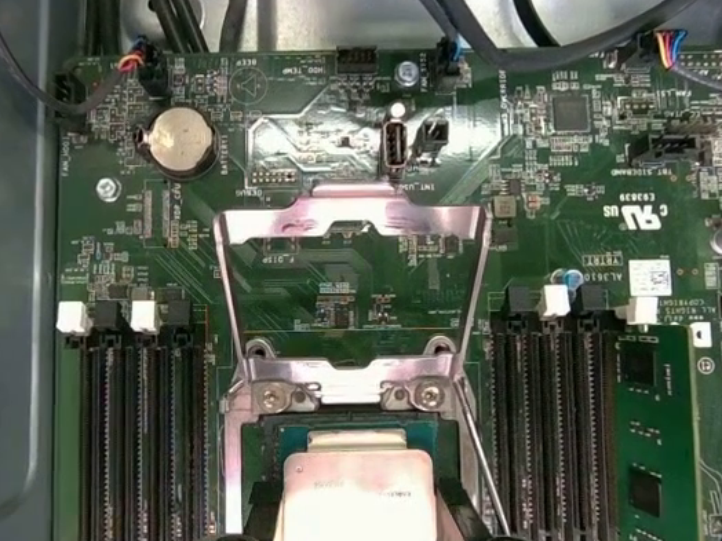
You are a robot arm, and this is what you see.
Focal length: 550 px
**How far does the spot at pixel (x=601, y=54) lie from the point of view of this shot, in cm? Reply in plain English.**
18.0 cm.

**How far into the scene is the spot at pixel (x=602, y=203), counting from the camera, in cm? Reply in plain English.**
Around 17.6 cm.

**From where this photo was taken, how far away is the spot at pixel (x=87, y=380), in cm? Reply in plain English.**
I'd estimate 15.8 cm.

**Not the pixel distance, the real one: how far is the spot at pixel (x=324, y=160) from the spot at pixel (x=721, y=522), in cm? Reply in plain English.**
Best guess: 16.3 cm.

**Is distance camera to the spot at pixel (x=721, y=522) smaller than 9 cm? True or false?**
false

